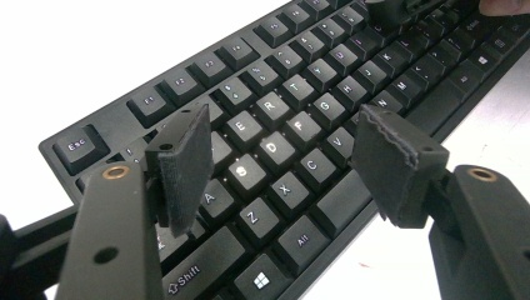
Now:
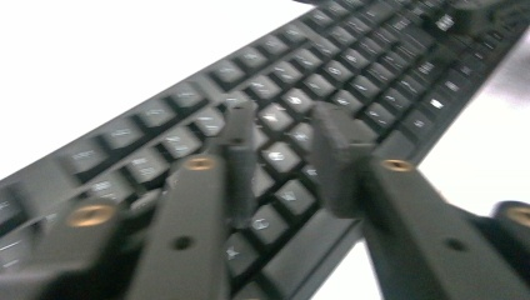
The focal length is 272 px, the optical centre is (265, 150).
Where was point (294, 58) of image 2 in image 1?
[339, 15]
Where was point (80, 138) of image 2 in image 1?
[147, 83]
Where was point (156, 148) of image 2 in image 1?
[211, 96]
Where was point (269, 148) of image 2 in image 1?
[317, 99]
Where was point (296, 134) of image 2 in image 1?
[344, 86]
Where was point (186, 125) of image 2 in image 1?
[240, 76]
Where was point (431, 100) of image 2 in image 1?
[478, 57]
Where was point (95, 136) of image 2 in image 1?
[157, 84]
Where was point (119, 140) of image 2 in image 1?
[179, 88]
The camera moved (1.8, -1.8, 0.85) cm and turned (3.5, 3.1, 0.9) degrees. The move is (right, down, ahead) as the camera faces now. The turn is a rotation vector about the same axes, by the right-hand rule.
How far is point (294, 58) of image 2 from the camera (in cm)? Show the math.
Match in image 1: (339, 15)
Lens distortion: small
Without the rotation = (339, 15) rotated by (-3.5, -3.1, -0.9) degrees = (320, 36)
Parallax in x = 320 − 294 = 26 px
Pixels from centre = 320 − 265 = 55 px
Depth = (focal length × move right − pixels from centre × move ahead) / parallax = (272 × 1.8 − 55 × 0.85) / 26 = (489.6 − 46.75) / 26 = 442.85 / 26 = 17.0 cm
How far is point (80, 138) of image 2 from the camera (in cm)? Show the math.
Match in image 1: (147, 83)
Lens distortion: small
Without the rotation = (147, 83) rotated by (-3.5, -3.1, -0.9) degrees = (130, 101)
Parallax in x = 130 − 80 = 50 px
Pixels from centre = 130 − 265 = -135 px
Depth = (focal length × move right − pixels from centre × move ahead) / parallax = (272 × 1.8 − (-135) × 0.85) / 50 = (489.6 − (-114.75)) / 50 = 604.35 / 50 = 12.1 cm
